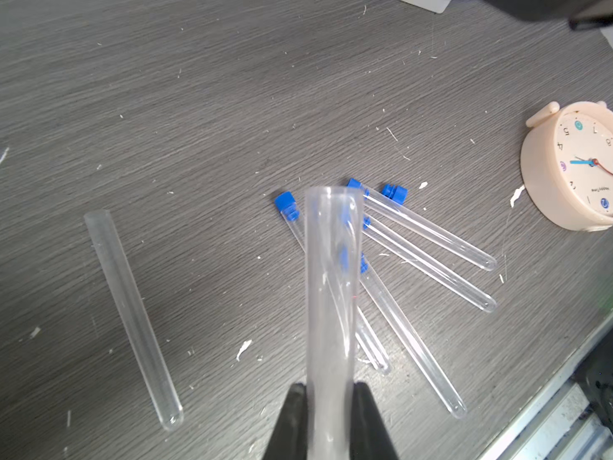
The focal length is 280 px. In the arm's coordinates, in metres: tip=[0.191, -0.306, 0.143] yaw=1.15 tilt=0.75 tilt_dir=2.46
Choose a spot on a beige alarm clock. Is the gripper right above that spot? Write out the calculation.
Beige alarm clock: at (582, 159)
Where the gripper would land: (321, 401)
Offset right in the picture ≈ 0.297 m
Offset up in the picture ≈ 0.173 m
Picture right, in the arm's axes = (cos(yaw), sin(yaw)) = (cos(1.15), sin(1.15)) = (0.408, 0.913)
Picture up, in the arm's axes = (-sin(yaw), cos(yaw)) = (-0.913, 0.408)
Move = offset right × picture right + offset up × picture up = 0.297 × (0.408, 0.913) + 0.173 × (-0.913, 0.408) = (-0.037, 0.342) m
Goal = tip + move = (0.191, -0.306) + (-0.037, 0.342) = (0.154, 0.036) m
Distance to move = √((-0.037)² + 0.342²) = 0.344 m
Lined up (within 0.02 m)? 0.344 ≥ 0.02, so no
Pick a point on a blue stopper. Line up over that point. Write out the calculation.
Blue stopper: at (284, 201)
Where the gripper would land: (321, 401)
Offset right in the picture ≈ -0.005 m
Offset up in the picture ≈ 0.111 m
Picture right, in the arm's axes = (cos(yaw), sin(yaw)) = (cos(1.15), sin(1.15)) = (0.408, 0.913)
Picture up, in the arm's axes = (-sin(yaw), cos(yaw)) = (-0.913, 0.408)
Move = offset right × picture right + offset up × picture up = -0.005 × (0.408, 0.913) + 0.111 × (-0.913, 0.408) = (-0.103, 0.041) m
Goal = tip + move = (0.191, -0.306) + (-0.103, 0.041) = (0.088, -0.265) m
Distance to move = √((-0.103)² + 0.041²) = 0.111 m
Lined up before the move (within 0.02 m)? 0.111 ≥ 0.02, so no
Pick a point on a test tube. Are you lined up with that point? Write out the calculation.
Test tube: at (114, 264)
Where the gripper would land: (321, 401)
Offset right in the picture ≈ -0.123 m
Offset up in the picture ≈ 0.061 m
Picture right, in the arm's axes = (cos(yaw), sin(yaw)) = (cos(1.15), sin(1.15)) = (0.408, 0.913)
Picture up, in the arm's axes = (-sin(yaw), cos(yaw)) = (-0.913, 0.408)
Move = offset right × picture right + offset up × picture up = -0.123 × (0.408, 0.913) + 0.061 × (-0.913, 0.408) = (-0.106, -0.087) m
Goal = tip + move = (0.191, -0.306) + (-0.106, -0.087) = (0.085, -0.393) m
Distance to move = √((-0.106)² + (-0.087)²) = 0.137 m
Lined up (within 0.02 m)? 0.137 ≥ 0.02, so no
